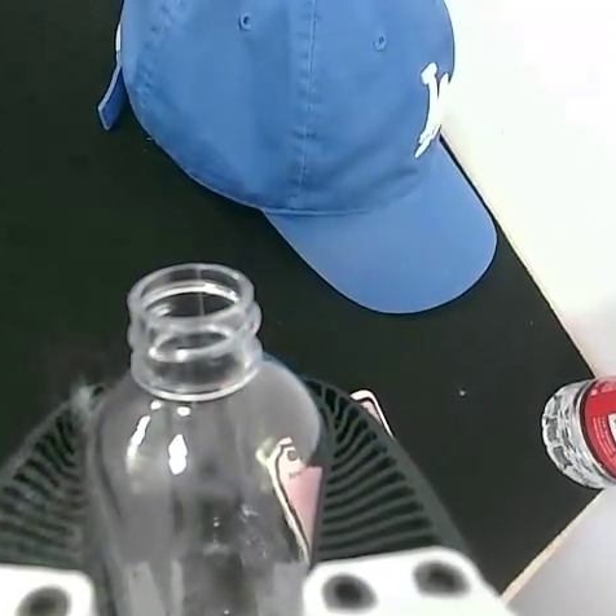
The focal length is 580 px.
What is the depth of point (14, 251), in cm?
28.1
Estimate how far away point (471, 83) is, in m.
0.387
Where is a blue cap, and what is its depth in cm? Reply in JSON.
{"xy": [307, 130], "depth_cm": 27.6}
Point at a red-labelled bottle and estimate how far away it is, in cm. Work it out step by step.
Pixel: (611, 429)
Opposite edges: (602, 378), (615, 484)
Size in pixels = √((615 - 602)² + (484 - 378)²) = 107 px
Real size ≈ 5.7 cm
Depth = focal length · real size / size in pixels = 580 · 5.7 / 107 = 30.9 cm
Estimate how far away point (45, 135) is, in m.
0.303
